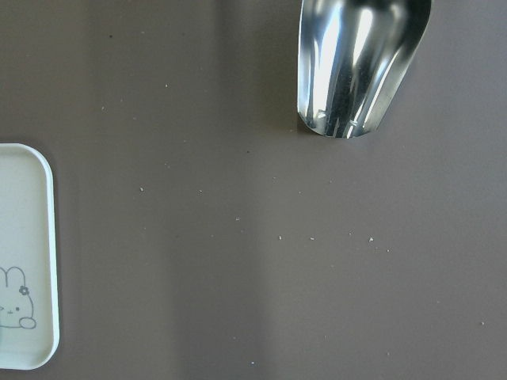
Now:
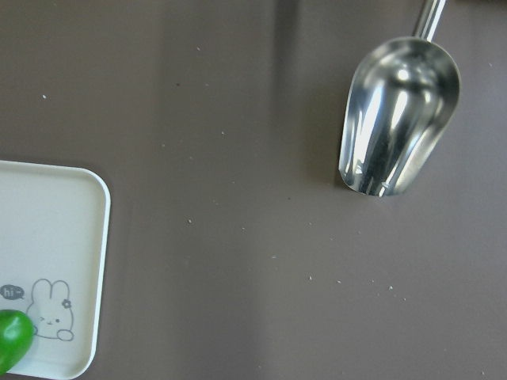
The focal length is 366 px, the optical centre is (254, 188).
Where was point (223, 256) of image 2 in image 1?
[182, 224]
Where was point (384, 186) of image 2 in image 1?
[353, 125]
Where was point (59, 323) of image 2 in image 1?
[20, 311]
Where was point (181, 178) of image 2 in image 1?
[126, 142]
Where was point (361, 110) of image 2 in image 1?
[316, 40]
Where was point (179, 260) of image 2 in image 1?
[136, 233]
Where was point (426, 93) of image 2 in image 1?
[395, 7]
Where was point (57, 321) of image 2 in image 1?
[17, 309]
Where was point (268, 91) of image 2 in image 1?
[213, 30]
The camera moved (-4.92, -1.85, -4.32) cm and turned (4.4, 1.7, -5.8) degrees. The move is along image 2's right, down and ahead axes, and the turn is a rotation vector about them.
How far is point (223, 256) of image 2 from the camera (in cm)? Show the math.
In image 1: (182, 224)
Lens distortion: small
Corrected for the turn = (182, 224) rotated by (-4.4, -1.7, 5.8) degrees = (165, 245)
Shift in x = 165 - 223 = -58 px
Pixels from centre = 165 - 254 = -89 px
Depth = (focal length × move right - pixels from centre × move ahead) / shift = (366 × (-4.92) - (-89) × (-4.32)) / (-58) = (-1800.72 - 384.48) / (-58) = -2185.2 / (-58) = 37.7 cm
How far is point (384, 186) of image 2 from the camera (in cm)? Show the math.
In image 1: (353, 125)
Lens distortion: small
Corrected for the turn = (353, 125) rotated by (-4.4, -1.7, 5.8) degrees = (345, 164)
Shift in x = 345 - 384 = -39 px
Pixels from centre = 345 - 254 = 91 px
Depth = (focal length × move right - pixels from centre × move ahead) / shift = (366 × (-4.92) - 91 × (-4.32)) / (-39) = (-1800.72 - (-393.12)) / (-39) = -1407.6 / (-39) = 36.1 cm
